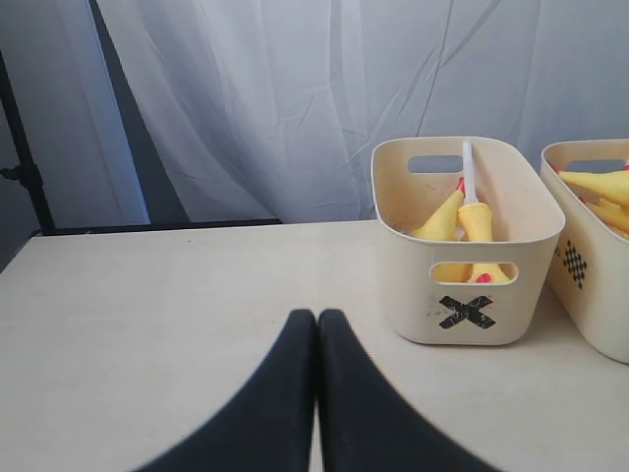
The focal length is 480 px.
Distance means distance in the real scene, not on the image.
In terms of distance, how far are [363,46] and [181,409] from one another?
0.556m

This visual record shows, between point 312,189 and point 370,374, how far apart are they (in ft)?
2.677

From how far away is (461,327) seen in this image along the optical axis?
494 mm

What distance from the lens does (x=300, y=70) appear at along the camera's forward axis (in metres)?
0.772

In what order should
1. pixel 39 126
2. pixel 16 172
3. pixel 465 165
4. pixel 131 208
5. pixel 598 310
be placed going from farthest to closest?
pixel 131 208 > pixel 39 126 > pixel 16 172 > pixel 465 165 > pixel 598 310

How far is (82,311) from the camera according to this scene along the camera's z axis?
0.591 metres

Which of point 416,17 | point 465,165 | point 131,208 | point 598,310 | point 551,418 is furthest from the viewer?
point 131,208

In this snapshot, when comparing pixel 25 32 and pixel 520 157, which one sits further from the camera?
pixel 25 32

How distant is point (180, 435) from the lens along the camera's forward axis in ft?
1.454

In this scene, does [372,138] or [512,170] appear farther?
[372,138]

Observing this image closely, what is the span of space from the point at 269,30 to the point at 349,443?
2.468ft

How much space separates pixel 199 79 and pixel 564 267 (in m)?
0.620

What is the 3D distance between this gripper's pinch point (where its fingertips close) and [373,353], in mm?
414

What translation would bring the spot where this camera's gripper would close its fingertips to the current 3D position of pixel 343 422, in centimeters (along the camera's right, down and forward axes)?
(0.3, -0.2, -4.9)

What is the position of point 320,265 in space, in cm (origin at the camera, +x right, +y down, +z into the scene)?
(1.0, 6.8, 64.4)

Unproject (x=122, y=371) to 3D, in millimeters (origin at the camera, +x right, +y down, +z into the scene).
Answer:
(-199, 162, 509)

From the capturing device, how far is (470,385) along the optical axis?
18.64 inches

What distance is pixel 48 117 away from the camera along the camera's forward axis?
3.272ft

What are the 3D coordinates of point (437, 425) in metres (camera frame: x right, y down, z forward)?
(0.112, 0.189, 0.439)

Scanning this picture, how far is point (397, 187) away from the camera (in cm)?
66.4

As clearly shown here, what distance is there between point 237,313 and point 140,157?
0.570 m

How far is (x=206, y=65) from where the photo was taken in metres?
0.801

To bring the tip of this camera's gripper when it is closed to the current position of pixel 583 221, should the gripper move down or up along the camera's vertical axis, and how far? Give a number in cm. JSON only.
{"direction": "up", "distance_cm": 2.5}

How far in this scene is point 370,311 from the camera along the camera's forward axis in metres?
0.568

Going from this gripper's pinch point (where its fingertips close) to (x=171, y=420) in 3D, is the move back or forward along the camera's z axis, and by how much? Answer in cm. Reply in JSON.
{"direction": "forward", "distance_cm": 33.7}

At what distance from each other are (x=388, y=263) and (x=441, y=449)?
1.398ft

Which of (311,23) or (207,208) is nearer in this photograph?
(311,23)
